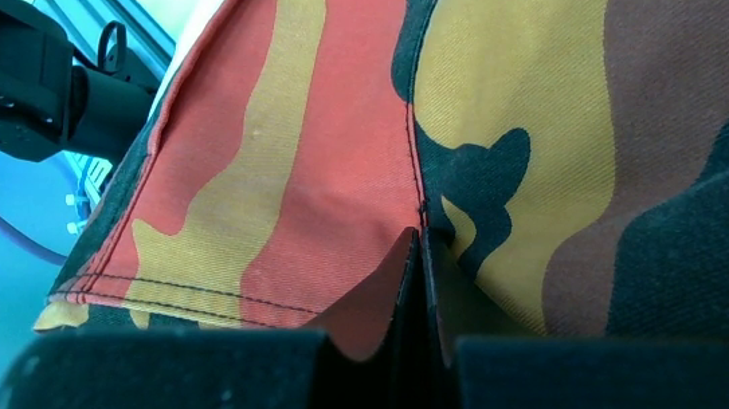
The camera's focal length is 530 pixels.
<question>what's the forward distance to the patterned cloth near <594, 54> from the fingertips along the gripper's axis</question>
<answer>7 millimetres</answer>
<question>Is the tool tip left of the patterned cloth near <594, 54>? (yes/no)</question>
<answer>yes</answer>
